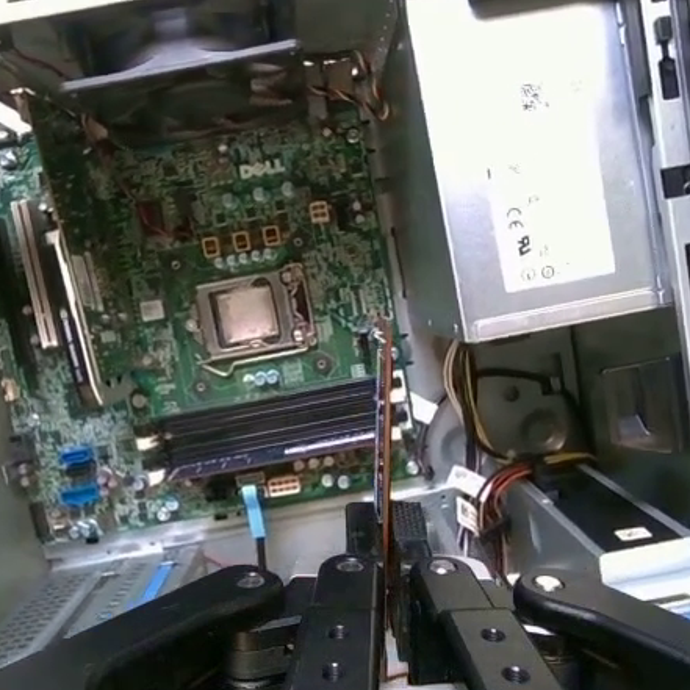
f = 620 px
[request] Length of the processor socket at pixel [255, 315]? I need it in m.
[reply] Around 0.067 m, longest side.
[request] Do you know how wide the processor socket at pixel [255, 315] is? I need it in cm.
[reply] That'd be about 4.8 cm.
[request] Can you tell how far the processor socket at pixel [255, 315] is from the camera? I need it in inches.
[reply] That's 14.6 in.
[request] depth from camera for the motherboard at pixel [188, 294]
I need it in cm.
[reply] Around 37.4 cm.
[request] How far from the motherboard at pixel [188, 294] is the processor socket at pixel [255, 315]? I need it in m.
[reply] ~0.043 m
